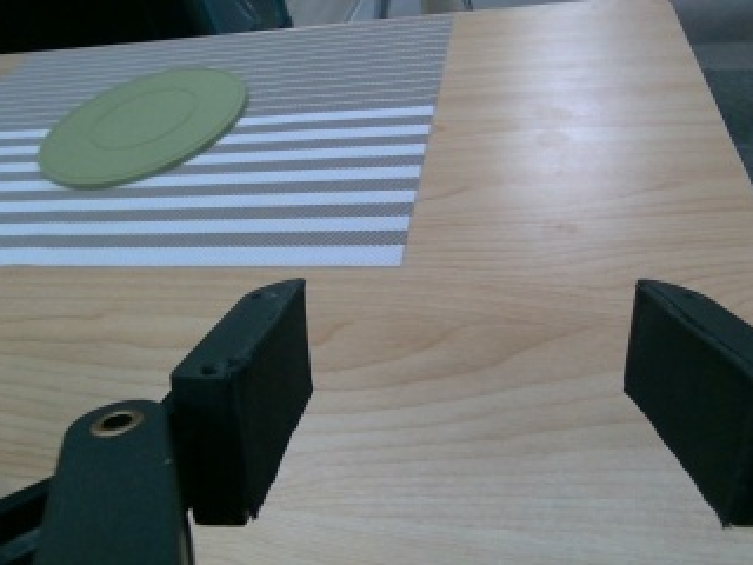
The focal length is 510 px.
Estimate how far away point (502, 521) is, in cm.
17.6
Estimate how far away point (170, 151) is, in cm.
35.7
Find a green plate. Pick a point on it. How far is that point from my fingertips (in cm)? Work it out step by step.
Where the fingertips would meet: pixel (467, 312), depth: about 11.2 cm
Green plate: pixel (144, 125), depth: about 38.6 cm
Forward = object depth - fingertip depth = 38.6 - 11.2 = 27.4 cm
Right of the fingertips: about -22.3 cm
Down from the fingertips: about -12.5 cm
Total distance = sqrt(forward^2 + right^2 + down^2) = sqrt(27.4^2 + (-22.3)^2 + (-12.5)^2) = 37.5 cm
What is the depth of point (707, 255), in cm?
23.8
